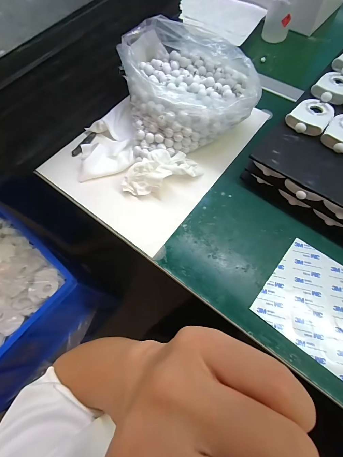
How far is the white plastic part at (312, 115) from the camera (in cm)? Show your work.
Endpoints: (320, 101), (297, 133)
Physical size ≈ 6.4 cm
Size in pixels = √((320 - 297)² + (133 - 101)²) = 39 px
Focal length ≈ 230 px
Depth = focal length × physical size / size in pixels = 230 × 6.4 / 39 = 37.7 cm
